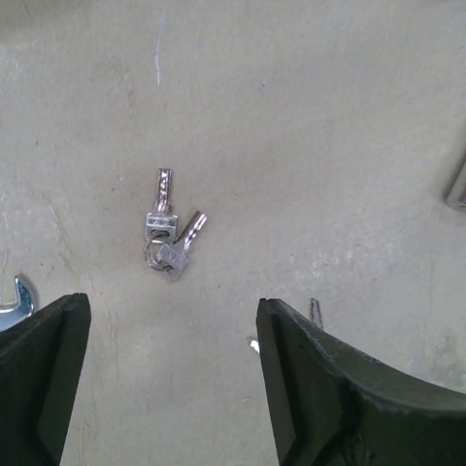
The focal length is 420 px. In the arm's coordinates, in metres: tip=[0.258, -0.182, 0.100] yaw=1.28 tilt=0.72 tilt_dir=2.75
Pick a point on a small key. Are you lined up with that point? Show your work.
Small key: pixel (161, 220)
Going straight down, the gripper lands at: (165, 260)
Error right in the image ~ -0.002 m
Error up in the image ~ 0.022 m
Image right, in the arm's axes = (cos(yaw), sin(yaw)) = (cos(1.28), sin(1.28)) = (0.287, 0.958)
Image up, in the arm's axes = (-sin(yaw), cos(yaw)) = (-0.958, 0.287)
Move = error right * image right + error up * image up = -0.002 * (0.287, 0.958) + 0.022 * (-0.958, 0.287) = (-0.022, 0.004) m
Target = tip + move = (0.258, -0.182) + (-0.022, 0.004) = (0.236, -0.178) m
Distance to move = sqrt((-0.022)**2 + 0.004**2) = 0.022 m
Lined up (within 0.02 m)? 0.022 >= 0.02, so no
